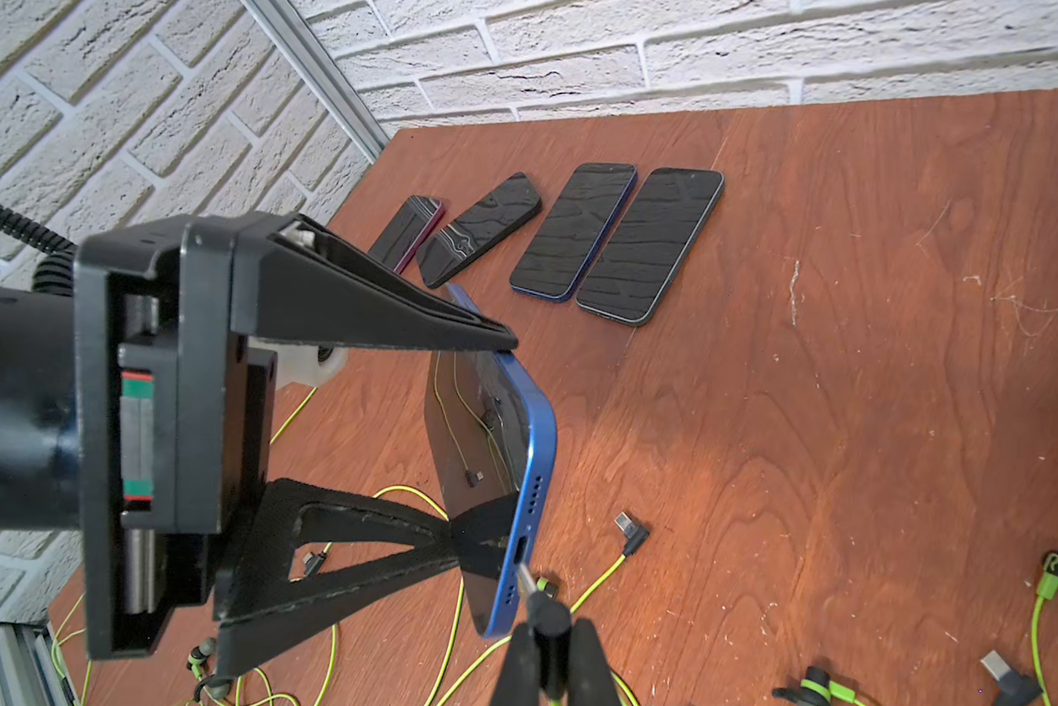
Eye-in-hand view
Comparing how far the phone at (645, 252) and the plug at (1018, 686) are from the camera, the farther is the phone.
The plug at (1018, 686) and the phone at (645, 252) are 311 mm apart.
